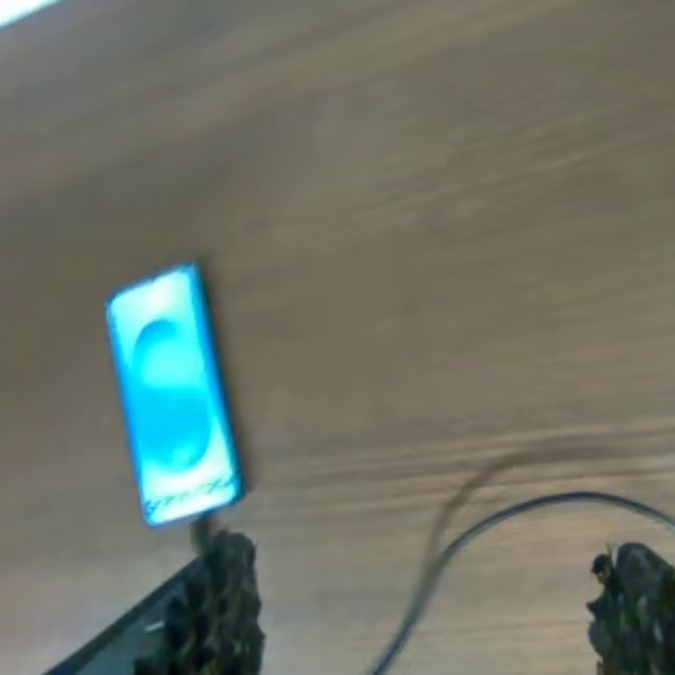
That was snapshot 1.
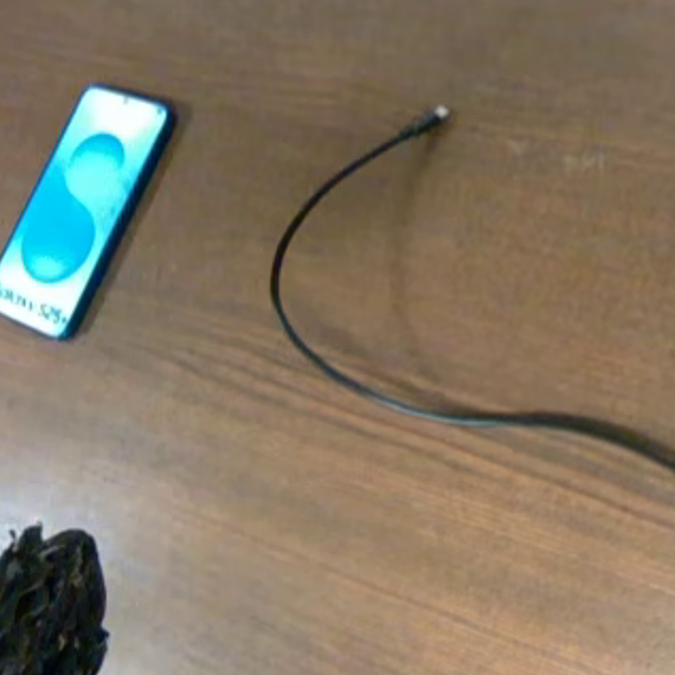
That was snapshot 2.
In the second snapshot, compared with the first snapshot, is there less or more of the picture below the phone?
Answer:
more
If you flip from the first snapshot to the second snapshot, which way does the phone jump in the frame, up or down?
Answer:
up
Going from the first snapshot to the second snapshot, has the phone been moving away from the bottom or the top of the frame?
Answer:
the bottom
